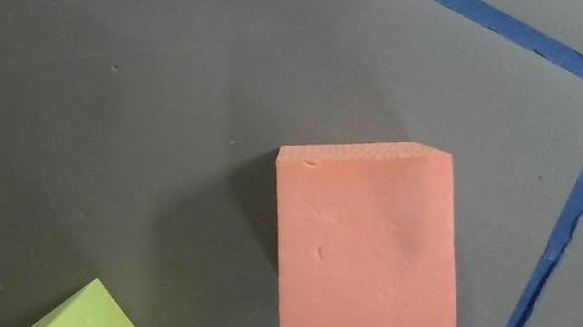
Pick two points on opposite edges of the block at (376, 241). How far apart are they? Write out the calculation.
Actual size ≈ 5.8 cm
Opposite edges: (279, 244), (453, 240)
Size in the image = √((453 − 279)² + (244 − 240)²) = 174 px
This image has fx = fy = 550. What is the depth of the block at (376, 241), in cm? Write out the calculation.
Distance from the camera = focal length × actual size / size in the image = 550 × 5.8 / 174 = 18.3 cm
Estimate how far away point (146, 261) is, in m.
0.241
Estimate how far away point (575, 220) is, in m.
0.249
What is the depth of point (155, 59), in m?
0.242
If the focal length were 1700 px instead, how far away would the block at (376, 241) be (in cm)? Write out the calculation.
Distance from the camera = focal length × actual size / size in the image = 1700 × 5.8 / 174 = 56.7 cm
